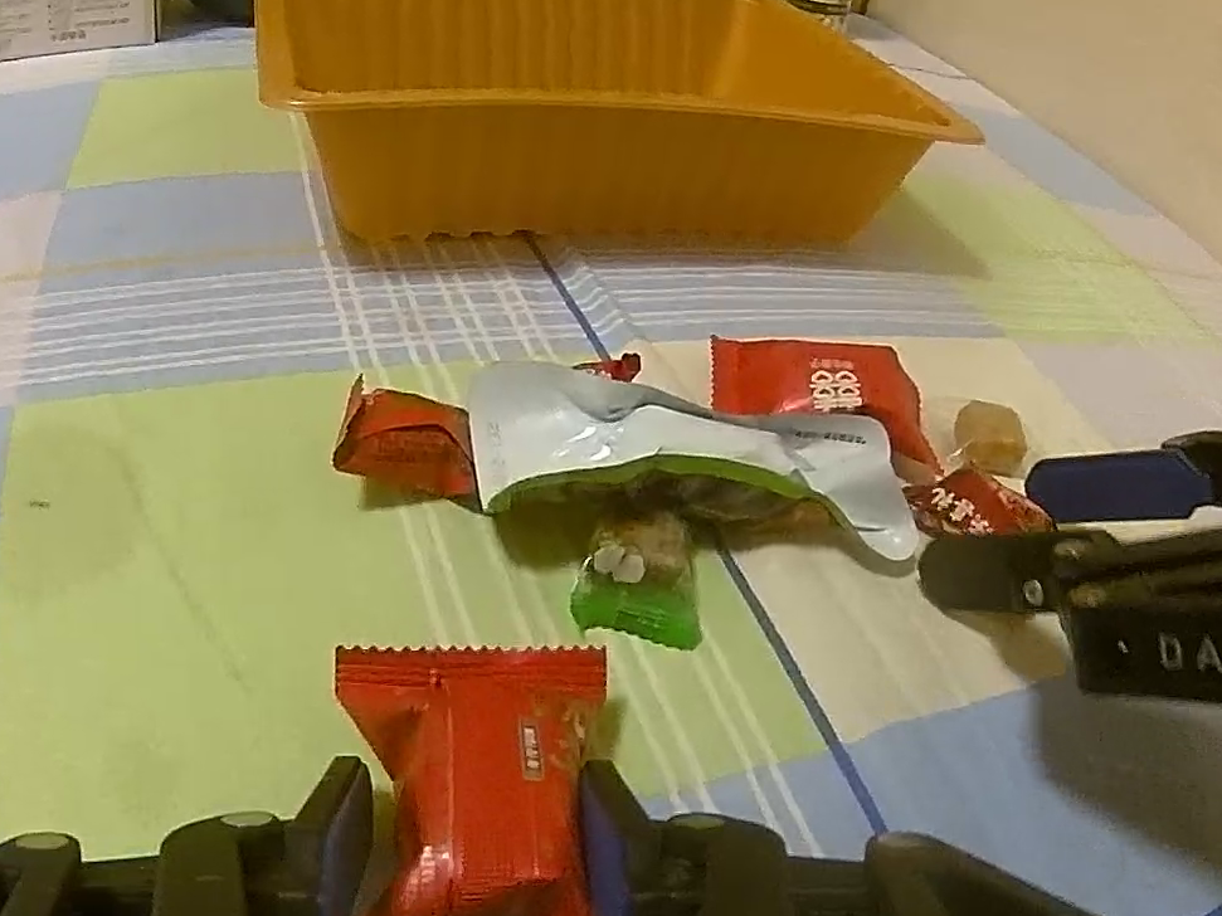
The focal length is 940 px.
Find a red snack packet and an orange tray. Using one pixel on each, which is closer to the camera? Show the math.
Red snack packet: at (400, 438), depth ≈ 22.3 cm
Orange tray: at (582, 103), depth ≈ 27.2 cm
Comparison: 22.3 < 27.2
Closer: red snack packet
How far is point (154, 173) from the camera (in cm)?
35.1
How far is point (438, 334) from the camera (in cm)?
28.5
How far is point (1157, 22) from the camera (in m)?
0.431
